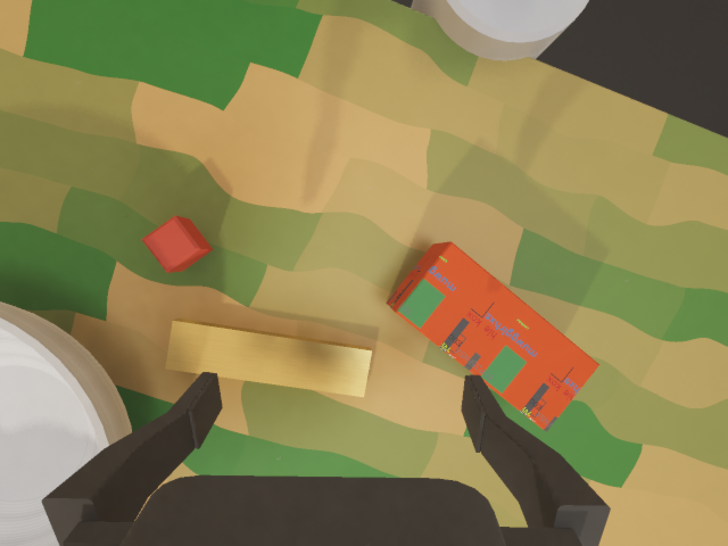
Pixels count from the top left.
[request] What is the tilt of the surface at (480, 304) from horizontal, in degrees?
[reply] ~0°.
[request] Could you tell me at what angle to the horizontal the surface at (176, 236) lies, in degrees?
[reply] ~1°.
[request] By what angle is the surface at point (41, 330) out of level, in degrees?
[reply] ~84°.
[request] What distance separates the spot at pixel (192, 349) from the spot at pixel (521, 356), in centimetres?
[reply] ~17.0 centimeters.
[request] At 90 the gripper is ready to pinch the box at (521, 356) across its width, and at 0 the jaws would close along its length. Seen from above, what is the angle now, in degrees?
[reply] ~38°.
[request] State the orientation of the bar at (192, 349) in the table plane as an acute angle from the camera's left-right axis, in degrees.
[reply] ~10°.
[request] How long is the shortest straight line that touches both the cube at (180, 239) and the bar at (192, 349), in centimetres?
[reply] ~2.6 centimeters.
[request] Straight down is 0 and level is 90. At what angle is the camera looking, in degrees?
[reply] ~5°.
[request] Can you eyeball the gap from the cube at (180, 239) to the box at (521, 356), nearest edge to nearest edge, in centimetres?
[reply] ~10.0 centimeters.
